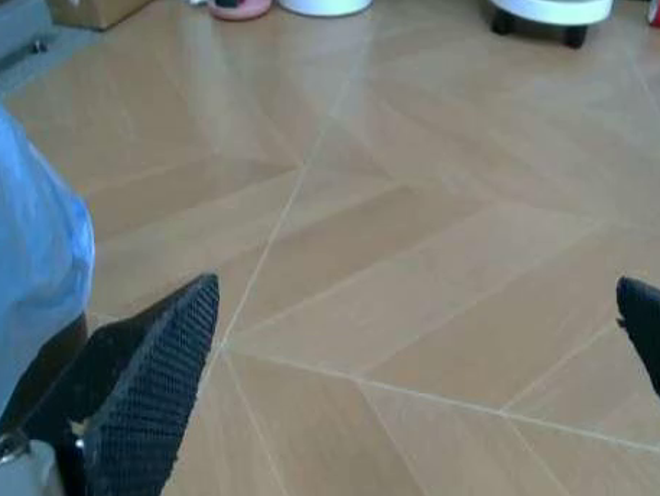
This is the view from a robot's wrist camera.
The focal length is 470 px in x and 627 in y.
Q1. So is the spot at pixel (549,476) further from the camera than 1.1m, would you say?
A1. no

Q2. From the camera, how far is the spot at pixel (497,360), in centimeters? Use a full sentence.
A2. The spot at pixel (497,360) has a depth from the camera of 65.4cm.

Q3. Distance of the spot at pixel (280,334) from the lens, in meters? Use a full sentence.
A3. Looking through the camera, the spot at pixel (280,334) is about 0.702m away.

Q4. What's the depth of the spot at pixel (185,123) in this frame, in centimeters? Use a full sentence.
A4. The camera sees the spot at pixel (185,123) at a depth of 112.8cm.

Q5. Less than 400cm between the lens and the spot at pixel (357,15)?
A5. yes

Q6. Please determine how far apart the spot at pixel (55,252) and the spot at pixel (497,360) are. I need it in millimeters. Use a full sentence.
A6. The straight-line distance between the spot at pixel (55,252) and the spot at pixel (497,360) is 549mm.

